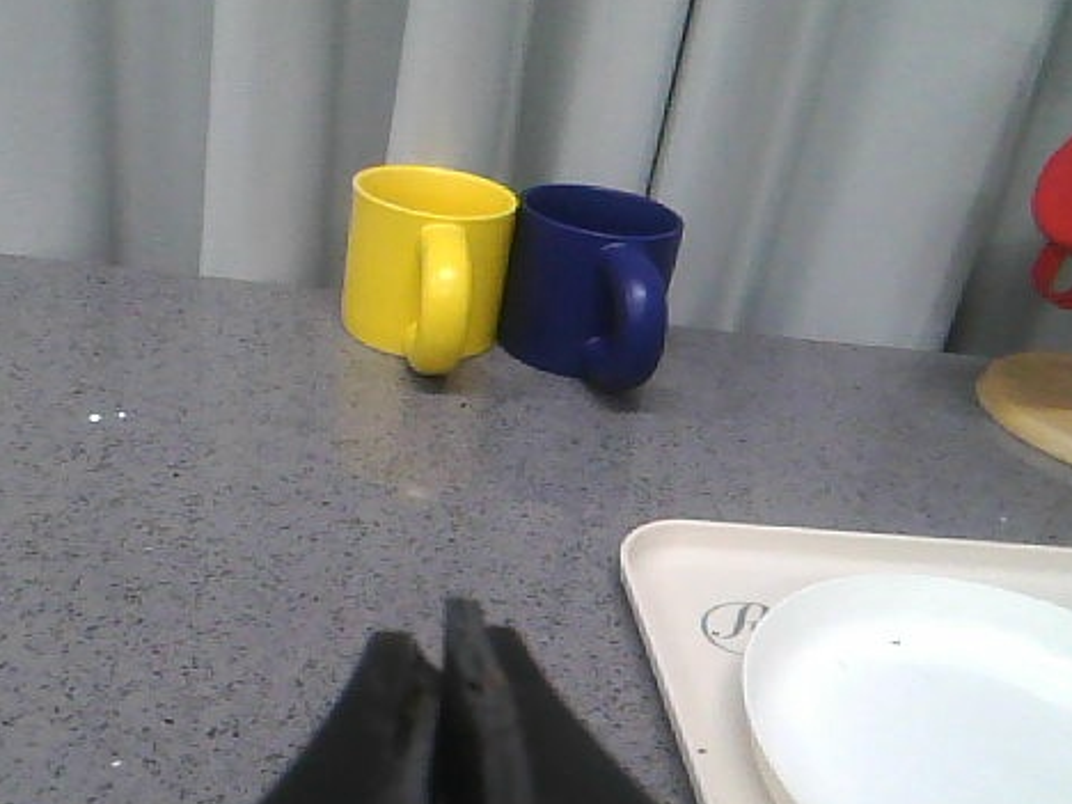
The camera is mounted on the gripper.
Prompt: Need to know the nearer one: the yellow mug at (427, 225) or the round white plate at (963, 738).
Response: The round white plate.

